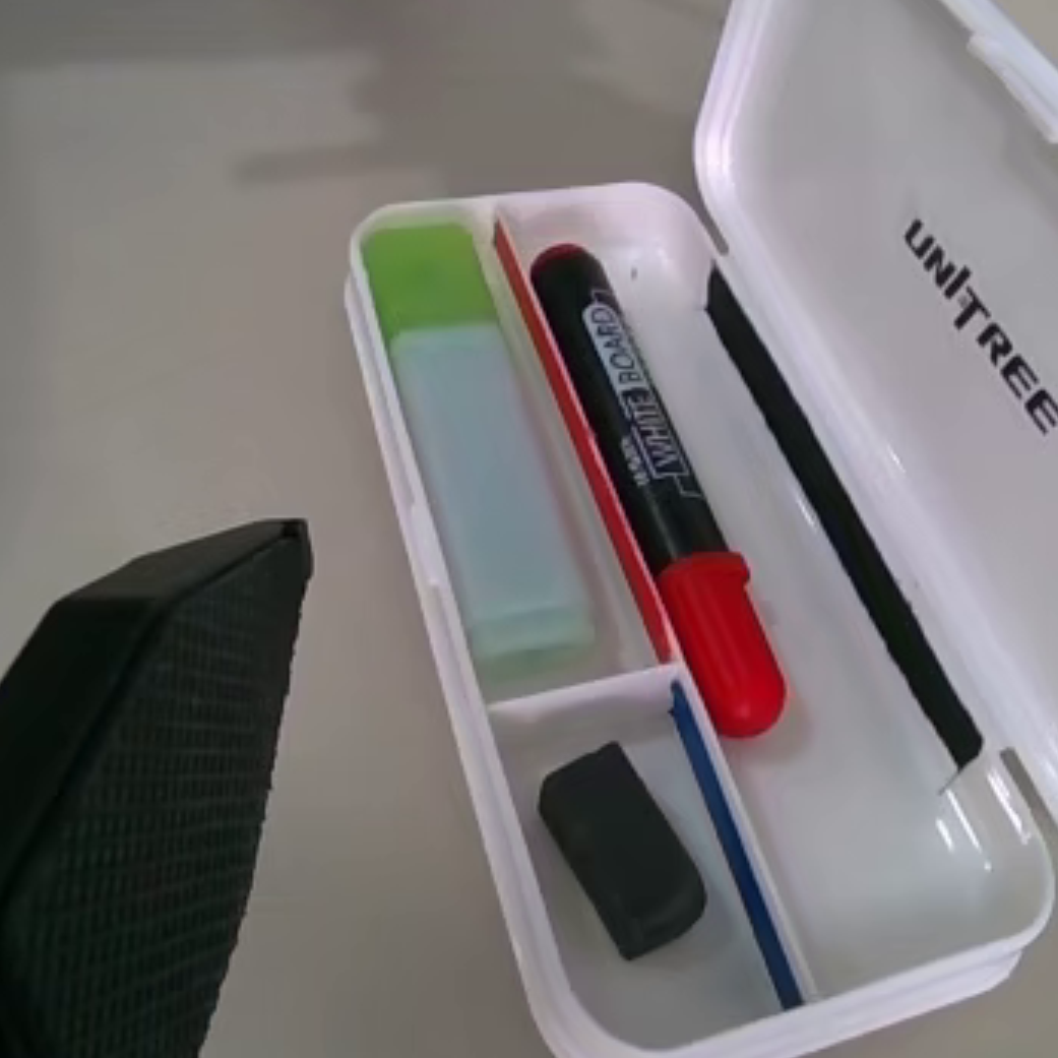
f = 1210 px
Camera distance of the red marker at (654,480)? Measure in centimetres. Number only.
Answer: 25.5
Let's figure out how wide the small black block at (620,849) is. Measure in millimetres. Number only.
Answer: 18
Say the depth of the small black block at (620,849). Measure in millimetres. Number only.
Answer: 208
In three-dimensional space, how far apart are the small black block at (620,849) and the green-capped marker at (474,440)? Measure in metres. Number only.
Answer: 0.100
